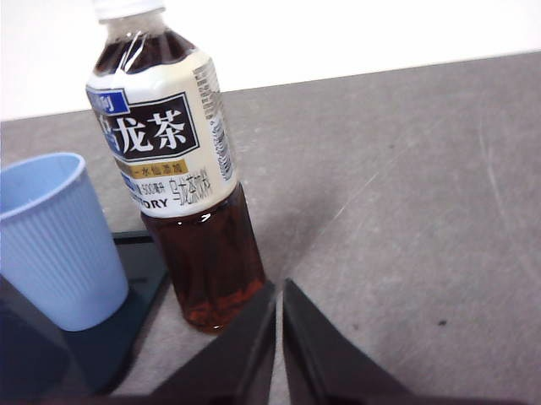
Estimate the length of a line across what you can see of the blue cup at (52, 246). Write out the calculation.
Real size ~ 13.0 cm
Edge pixels: (22, 161), (82, 329)
Apparent size = sqrt((82 - 22)**2 + (329 - 161)**2) = 178 px
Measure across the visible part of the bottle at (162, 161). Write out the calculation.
Real size ~ 5.7 cm
Edge pixels: (123, 178), (226, 136)
Apparent size = sqrt((226 - 123)**2 + (178 - 136)**2) = 111 px
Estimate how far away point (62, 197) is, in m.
0.23
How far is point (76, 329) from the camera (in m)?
0.28
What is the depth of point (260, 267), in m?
0.26
